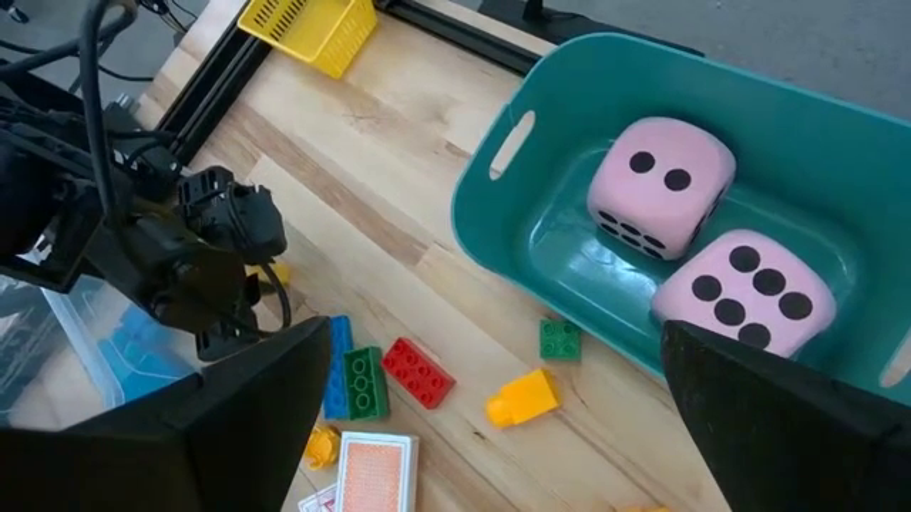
Prompt: Which way, leftward or rightward in the camera's view, must the larger yellow block at [527, 397] be slid to knock into the small yellow block at [320, 452]?
Response: leftward

Prompt: To close the gap between the small yellow block at [320, 452] and the larger yellow block at [527, 397] by moving only the small yellow block at [320, 452], which way should the arm slide it in the image, right or left?
Response: right

